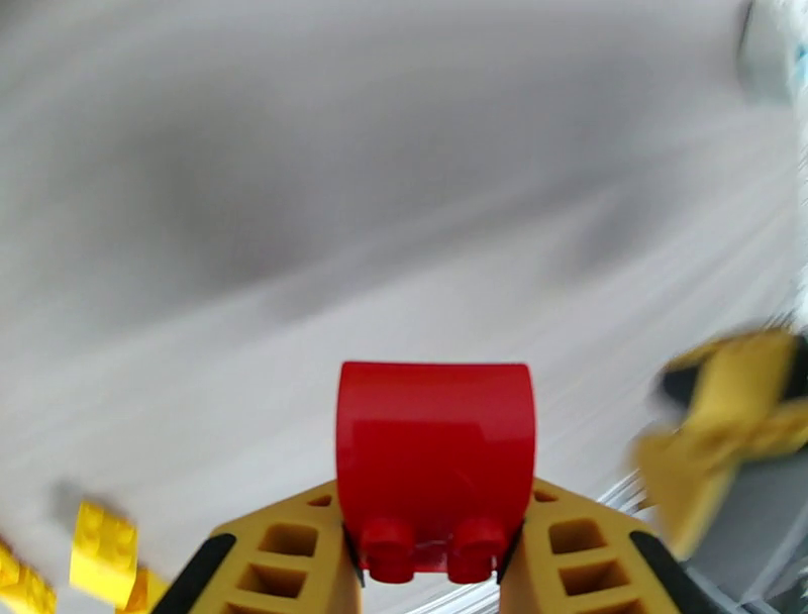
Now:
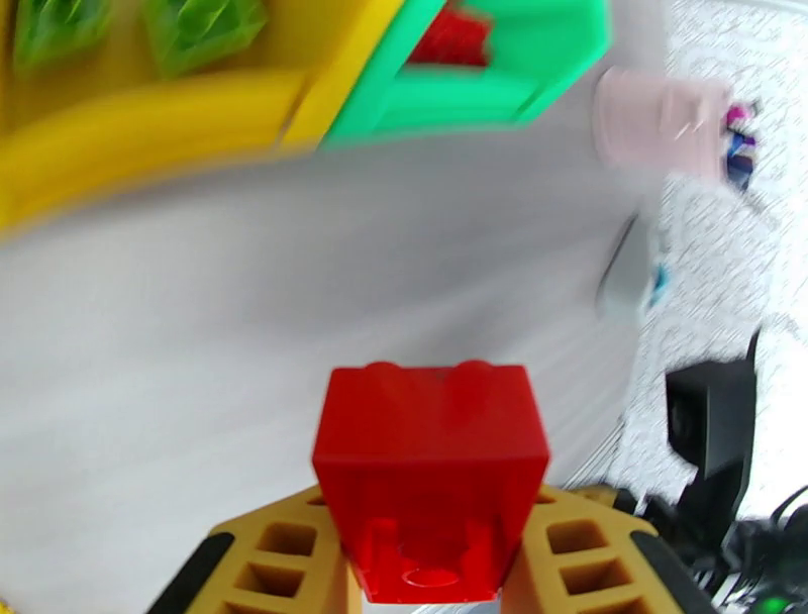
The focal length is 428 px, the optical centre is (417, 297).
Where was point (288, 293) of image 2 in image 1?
out of view
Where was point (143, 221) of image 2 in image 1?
out of view
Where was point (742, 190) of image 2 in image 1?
out of view
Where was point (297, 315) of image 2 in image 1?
out of view
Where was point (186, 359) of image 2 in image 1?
[157, 15]
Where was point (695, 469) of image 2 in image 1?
moved
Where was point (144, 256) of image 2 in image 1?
out of view
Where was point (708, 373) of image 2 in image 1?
moved
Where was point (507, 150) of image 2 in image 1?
out of view
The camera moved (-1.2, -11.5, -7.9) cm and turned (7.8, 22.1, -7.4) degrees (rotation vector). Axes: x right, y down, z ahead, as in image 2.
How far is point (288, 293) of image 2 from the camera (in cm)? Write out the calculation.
Match in image 1: out of view, so can't triangulate
Depth: about 17.1 cm
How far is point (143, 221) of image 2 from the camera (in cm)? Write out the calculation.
Match in image 1: out of view, so can't triangulate
Depth: about 12.1 cm
